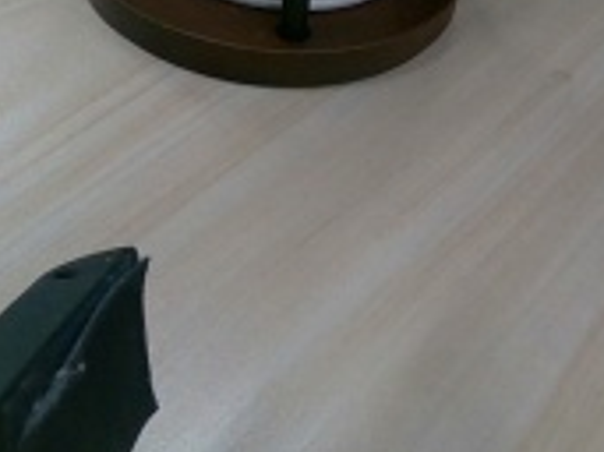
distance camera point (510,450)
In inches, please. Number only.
5.3

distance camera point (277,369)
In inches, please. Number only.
5.5

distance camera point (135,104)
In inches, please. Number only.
7.2

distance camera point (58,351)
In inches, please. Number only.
2.9

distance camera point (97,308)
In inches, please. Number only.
3.2

